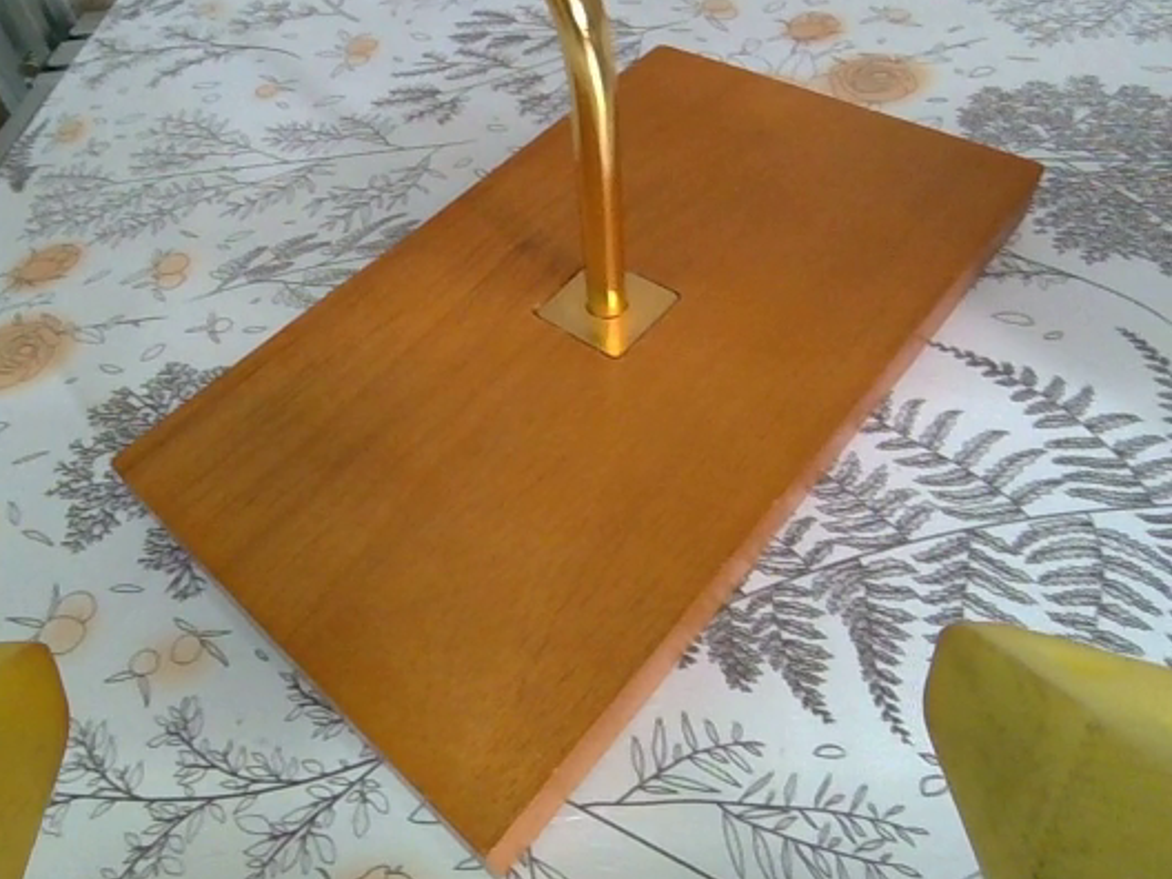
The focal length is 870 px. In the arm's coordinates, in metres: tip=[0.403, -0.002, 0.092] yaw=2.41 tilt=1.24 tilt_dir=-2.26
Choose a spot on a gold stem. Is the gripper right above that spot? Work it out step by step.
Gold stem: pixel (569, 52)
Going straight down, the gripper lands at: (543, 854)
Offset right in the picture ≈ 0.019 m
Offset up in the picture ≈ 0.112 m
Picture right, in the arm's axes = (cos(yaw), sin(yaw)) = (cos(2.41), sin(2.41)) = (-0.744, 0.668)
Picture up, in the arm's axes = (-sin(yaw), cos(yaw)) = (-0.668, -0.744)
Move = offset right · picture right + offset up · picture up = 0.019 · (-0.744, 0.668) + 0.112 · (-0.668, -0.744) = (-0.089, -0.071) m
New position = tip + move = (0.403, -0.002) + (-0.089, -0.071) = (0.314, -0.073) m
Distance to move = √((-0.089)² + (-0.071)²) = 0.114 m
Lined up (within 0.02 m)? 0.114 ≥ 0.02, so no
